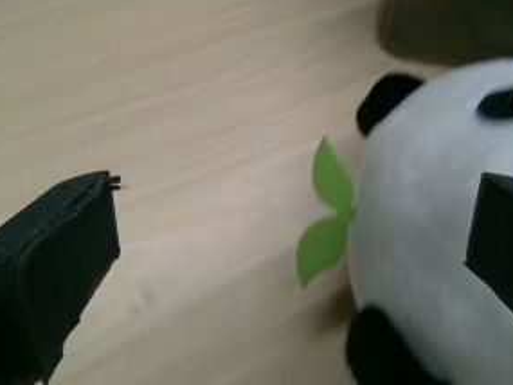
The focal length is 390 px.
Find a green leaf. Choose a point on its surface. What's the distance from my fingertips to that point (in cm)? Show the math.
Where the fingertips would meet: at (290, 195), depth: about 11.4 cm
Green leaf: at (323, 243), depth: about 16.3 cm
Ahead = object depth - fingertip depth = 16.3 - 11.4 = 4.9 cm
Right of the fingertips: about 1.8 cm
Down from the fingertips: about 2.3 cm
Total distance = sqrt(ahead^2 + right^2 + down^2) = sqrt(4.9^2 + 1.8^2 + 2.3^2) = 5.7 cm
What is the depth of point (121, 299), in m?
0.191
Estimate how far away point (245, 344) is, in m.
0.179
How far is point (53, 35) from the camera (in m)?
0.312
